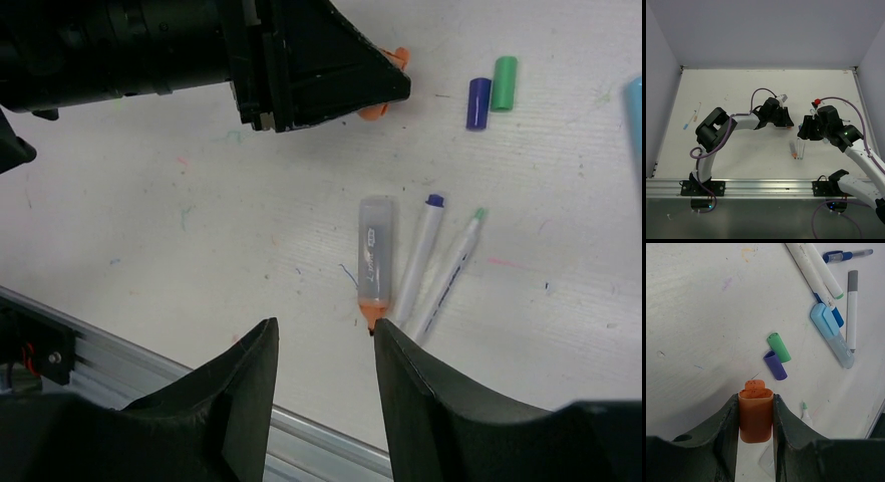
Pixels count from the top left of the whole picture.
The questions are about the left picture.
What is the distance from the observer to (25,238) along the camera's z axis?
464 millimetres

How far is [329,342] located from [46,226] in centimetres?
35.9

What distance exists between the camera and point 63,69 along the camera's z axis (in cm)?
16.8

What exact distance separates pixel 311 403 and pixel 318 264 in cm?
12.2

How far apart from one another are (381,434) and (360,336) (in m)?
0.083

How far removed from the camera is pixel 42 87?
17.1cm

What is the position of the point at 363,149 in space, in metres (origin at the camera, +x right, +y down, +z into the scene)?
(0.025, -0.072, 0.288)

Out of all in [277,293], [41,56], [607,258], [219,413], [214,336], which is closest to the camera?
[219,413]

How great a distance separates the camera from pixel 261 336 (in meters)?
0.115

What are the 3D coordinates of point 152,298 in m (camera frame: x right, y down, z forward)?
(-0.177, 0.052, 0.395)

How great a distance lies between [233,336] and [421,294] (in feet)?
0.585

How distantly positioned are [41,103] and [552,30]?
278 millimetres

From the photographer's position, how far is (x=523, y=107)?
0.803 ft

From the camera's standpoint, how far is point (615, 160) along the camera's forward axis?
0.755 ft

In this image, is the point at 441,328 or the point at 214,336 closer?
the point at 441,328

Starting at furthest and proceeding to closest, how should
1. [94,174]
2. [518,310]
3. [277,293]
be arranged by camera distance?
[94,174], [277,293], [518,310]

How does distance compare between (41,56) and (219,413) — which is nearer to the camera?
(219,413)

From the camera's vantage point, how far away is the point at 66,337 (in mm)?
440

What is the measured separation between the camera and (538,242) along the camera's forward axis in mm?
253

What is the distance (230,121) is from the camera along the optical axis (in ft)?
1.078

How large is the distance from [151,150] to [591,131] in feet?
1.147

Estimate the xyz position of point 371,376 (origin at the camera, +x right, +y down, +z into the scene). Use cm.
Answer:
(3.4, 10.2, 31.3)

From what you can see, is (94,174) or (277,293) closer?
(277,293)
